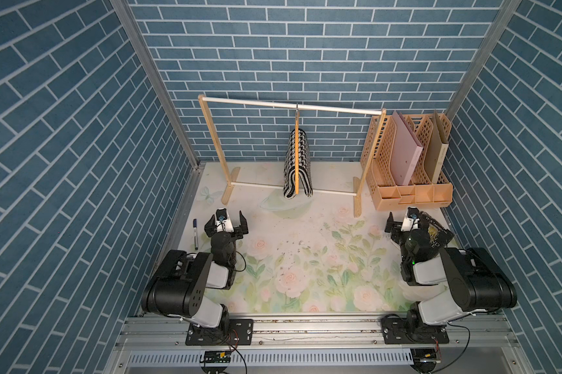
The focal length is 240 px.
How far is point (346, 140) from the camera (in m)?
1.165
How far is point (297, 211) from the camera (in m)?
1.050
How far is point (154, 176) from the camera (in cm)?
92.7
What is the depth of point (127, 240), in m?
0.778
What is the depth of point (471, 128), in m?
0.936
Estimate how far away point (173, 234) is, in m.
1.010
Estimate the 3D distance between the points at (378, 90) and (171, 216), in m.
1.034
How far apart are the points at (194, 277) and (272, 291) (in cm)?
42.6
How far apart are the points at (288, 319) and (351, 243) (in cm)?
36.1
